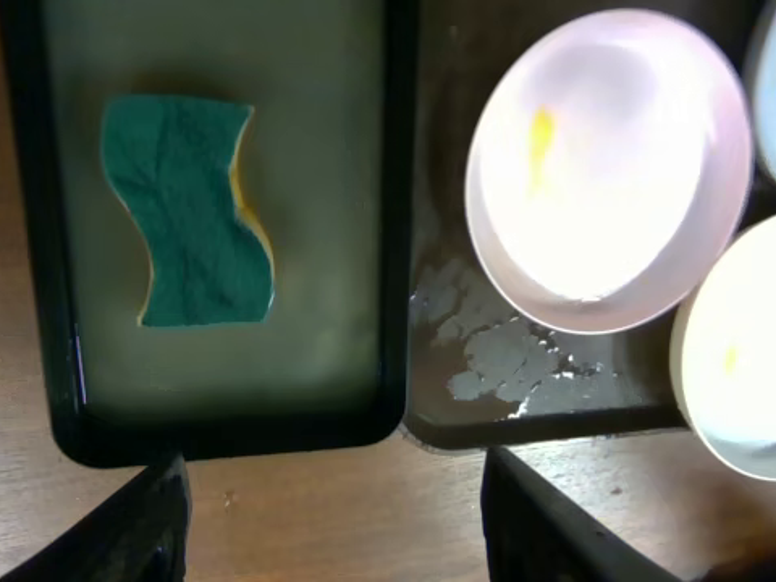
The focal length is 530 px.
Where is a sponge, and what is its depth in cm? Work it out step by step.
Position in the image: (191, 210)
Edge pixels: (172, 96), (202, 325)
Size in pixels = √((202 - 172)² + (325 - 96)²) = 231 px
Real size ≈ 11.4 cm
Distance = focal length · real size / size in pixels = 530 · 11.4 / 231 = 26.2 cm
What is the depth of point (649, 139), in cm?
32.7
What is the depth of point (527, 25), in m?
0.301
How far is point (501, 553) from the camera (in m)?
0.085
